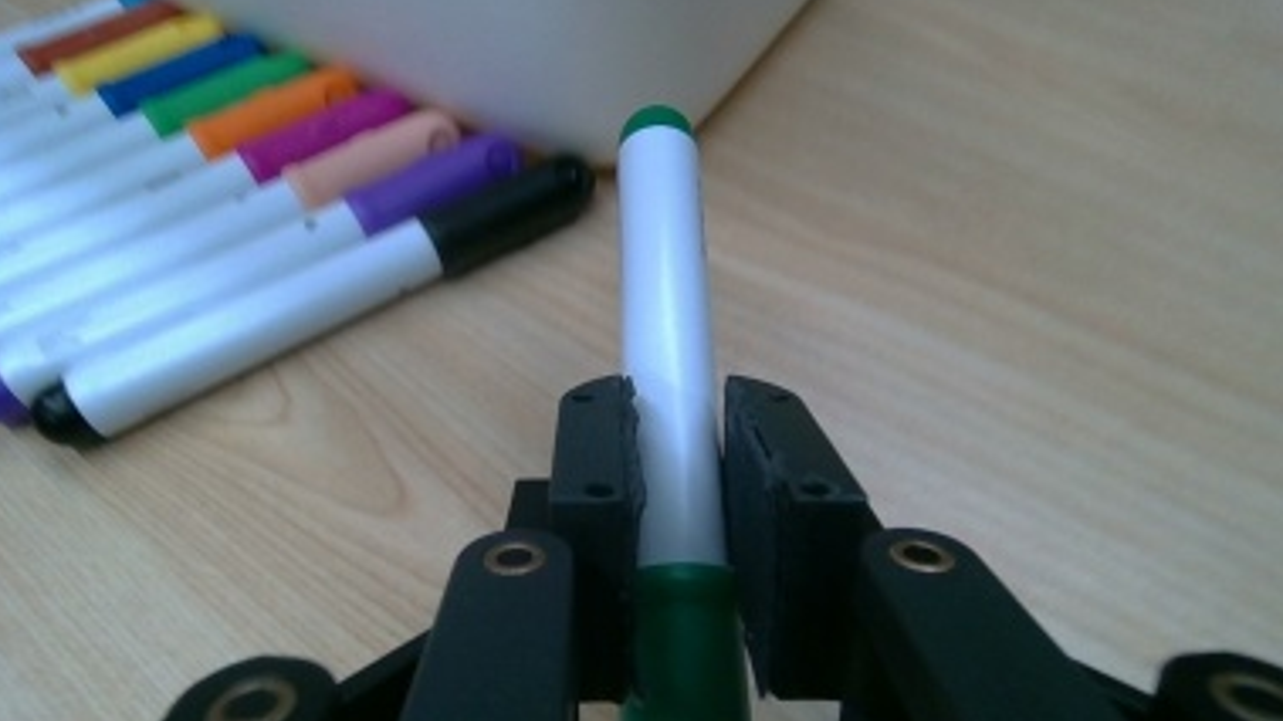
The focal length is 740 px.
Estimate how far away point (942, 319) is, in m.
0.179
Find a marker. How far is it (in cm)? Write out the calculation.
Pixel: (123, 384)
Edges: (39, 425), (588, 169)
Size in pixels = √((588 − 39)² + (425 − 169)²) = 606 px
Real size ≈ 13.5 cm
Depth = focal length × real size ÷ size in pixels = 740 × 13.5 ÷ 606 = 16.5 cm
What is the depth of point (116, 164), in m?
0.190
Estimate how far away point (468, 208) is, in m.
0.180
